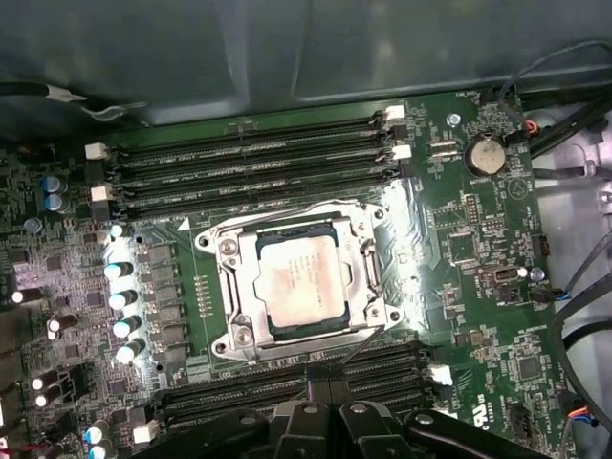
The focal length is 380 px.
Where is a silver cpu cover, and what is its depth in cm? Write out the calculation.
Location: (300, 277)
Opposite edges: (222, 293), (377, 266)
Apparent span = sqrt((377 - 222)^2 + (293 - 266)^2) = 157 px
True span ≈ 8.2 cm
Depth = focal length * true span / apparent span = 380 * 8.2 / 157 = 19.8 cm
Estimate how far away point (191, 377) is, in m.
0.194
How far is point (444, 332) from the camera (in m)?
0.210
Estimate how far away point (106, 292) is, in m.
0.191
